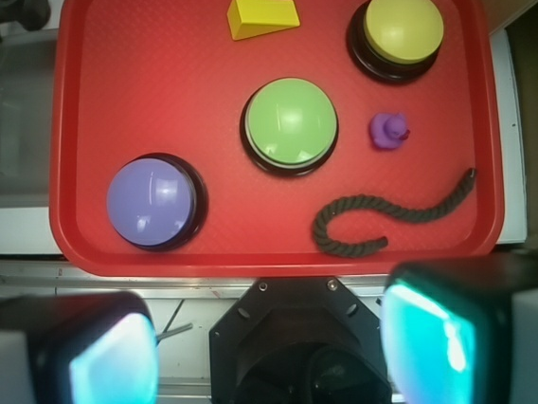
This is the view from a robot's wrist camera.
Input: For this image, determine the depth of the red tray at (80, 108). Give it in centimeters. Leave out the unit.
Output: 28.2
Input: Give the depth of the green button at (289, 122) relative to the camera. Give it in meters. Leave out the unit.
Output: 0.252
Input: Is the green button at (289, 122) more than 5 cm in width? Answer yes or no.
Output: Yes
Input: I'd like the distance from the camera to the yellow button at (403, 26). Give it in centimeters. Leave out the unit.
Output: 26.3
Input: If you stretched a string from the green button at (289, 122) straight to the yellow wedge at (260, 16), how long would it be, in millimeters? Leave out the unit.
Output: 110
